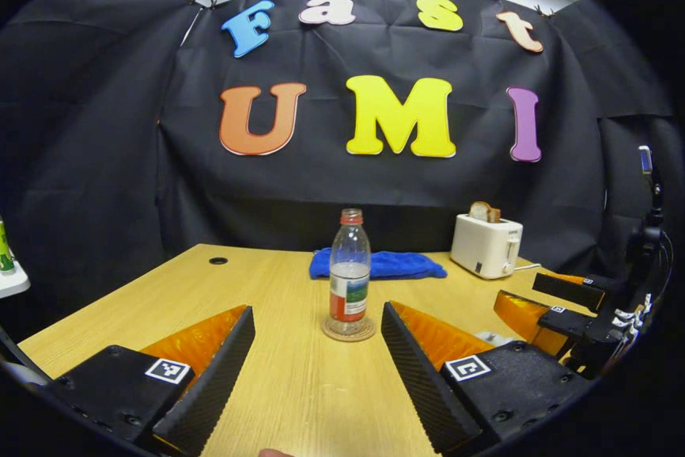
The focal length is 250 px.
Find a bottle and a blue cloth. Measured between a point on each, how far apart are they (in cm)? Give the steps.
Bottle: pixel (352, 250), depth ≈ 34.1 cm
Blue cloth: pixel (395, 264), depth ≈ 60.2 cm
Gap in the image plane ≈ 17.4 cm
Depth gap = 60.2 - 34.1 = 26.1 cm
Distance = sqrt(gap in the image plane^2 + depth gap^2) = sqrt(17.4^2 + 26.1^2) = 31.4 cm
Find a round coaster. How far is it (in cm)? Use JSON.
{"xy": [366, 332], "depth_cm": 35.5}
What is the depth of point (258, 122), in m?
0.80
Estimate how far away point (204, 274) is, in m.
0.56
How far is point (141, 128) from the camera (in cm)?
69.2
